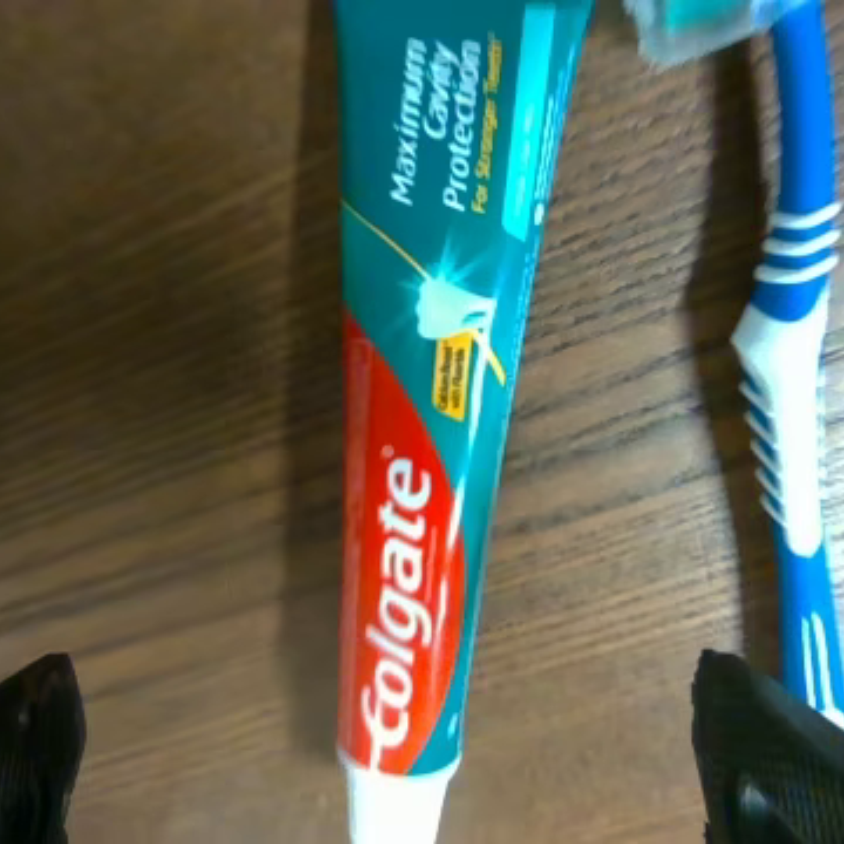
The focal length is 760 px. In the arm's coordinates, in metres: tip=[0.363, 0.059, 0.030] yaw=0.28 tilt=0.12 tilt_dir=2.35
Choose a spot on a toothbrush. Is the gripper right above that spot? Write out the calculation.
Toothbrush: at (784, 324)
Where the gripper would land: (375, 609)
Error right in the picture ≈ 0.055 m
Error up in the picture ≈ 0.042 m
Picture right, in the arm's axes = (cos(yaw), sin(yaw)) = (cos(0.28), sin(0.28)) = (0.961, 0.276)
Picture up, in the arm's axes = (-sin(yaw), cos(yaw)) = (-0.276, 0.961)
Move = error right × picture right + error up × picture up = 0.055 × (0.961, 0.276) + 0.042 × (-0.276, 0.961) = (0.041, 0.056) m
Target = tip + move = (0.363, 0.059) + (0.041, 0.056) = (0.404, 0.115) m
Length of the move = √(0.041² + 0.056²) = 0.069 m
Lined up (within 0.02 m)? 0.069 ≥ 0.02, so no
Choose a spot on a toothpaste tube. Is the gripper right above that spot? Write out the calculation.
Toothpaste tube: at (455, 66)
Where the gripper would land: (375, 609)
Error right in the picture ≈ 0.009 m
Error up in the picture ≈ 0.075 m
Picture right, in the arm's axes = (cos(yaw), sin(yaw)) = (cos(0.28), sin(0.28)) = (0.961, 0.276)
Picture up, in the arm's axes = (-sin(yaw), cos(yaw)) = (-0.276, 0.961)
Move = error right × picture right + error up × picture up = 0.009 × (0.961, 0.276) + 0.075 × (-0.276, 0.961) = (-0.012, 0.075) m
Target = tip + move = (0.363, 0.059) + (-0.012, 0.075) = (0.351, 0.134) m
Length of the move = √((-0.012)² + 0.075²) = 0.076 m
Lined up (within 0.02 m)? 0.076 ≥ 0.02, so no
